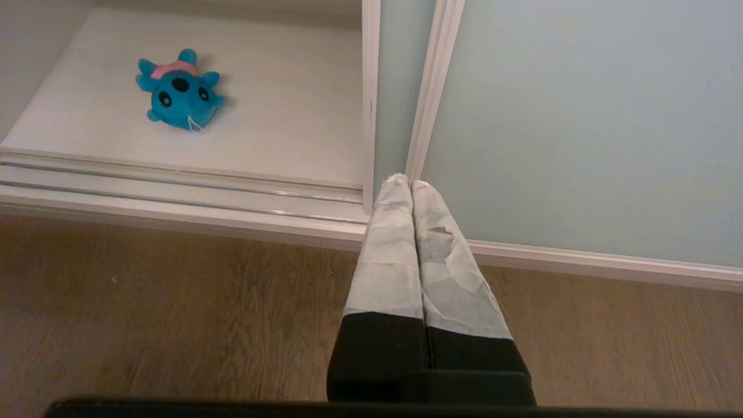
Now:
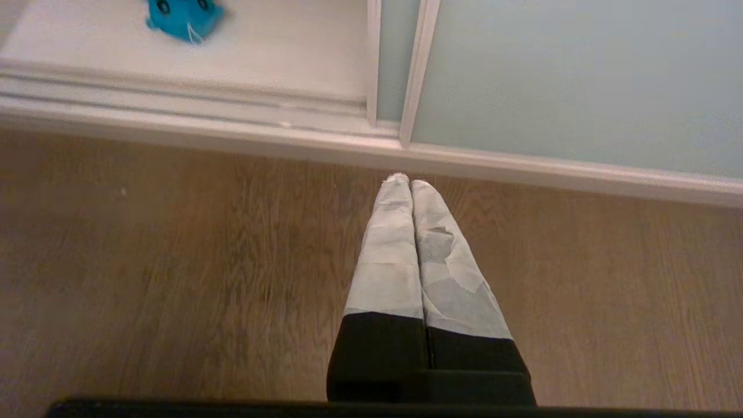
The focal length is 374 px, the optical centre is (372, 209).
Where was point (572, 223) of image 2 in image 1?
[574, 309]
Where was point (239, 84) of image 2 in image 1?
[236, 171]
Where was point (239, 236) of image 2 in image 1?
[230, 328]
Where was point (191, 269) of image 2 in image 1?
[178, 364]
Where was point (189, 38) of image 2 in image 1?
[189, 128]
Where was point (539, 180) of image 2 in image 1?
[538, 265]
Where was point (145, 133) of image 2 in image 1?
[140, 219]
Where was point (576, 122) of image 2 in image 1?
[572, 218]
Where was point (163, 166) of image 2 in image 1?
[157, 252]
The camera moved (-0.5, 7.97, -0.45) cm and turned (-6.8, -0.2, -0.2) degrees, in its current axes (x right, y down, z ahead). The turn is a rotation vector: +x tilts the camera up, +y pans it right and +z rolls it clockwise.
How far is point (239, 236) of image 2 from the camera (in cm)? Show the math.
Match in image 1: (230, 328)
Lens distortion: small
Corrected for the turn = (230, 328) rotated by (6.8, 0.2, 0.2) degrees = (235, 280)
Disparity in y = 280 - 236 = 44 px
Pixels from centre = 280 - 209 = 71 px
Depth = (focal length * move down - pixels from centre * move ahead) / disparity = (374 * 7.97 - 71 * (-0.45)) / 44 = (2980.78 - (-31.95)) / 44 = 3012.73 / 44 = 68.5 cm
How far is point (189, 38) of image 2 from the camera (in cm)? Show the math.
Match in image 1: (189, 128)
Lens distortion: small
Corrected for the turn = (189, 128) rotated by (6.8, 0.2, 0.2) degrees = (185, 80)
Disparity in y = 80 - 38 = 42 px
Pixels from centre = 80 - 209 = -129 px
Depth = (focal length * move down - pixels from centre * move ahead) / disparity = (374 * 7.97 - (-129) * (-0.45)) / 42 = (2980.78 - 58.05) / 42 = 2922.73 / 42 = 69.6 cm
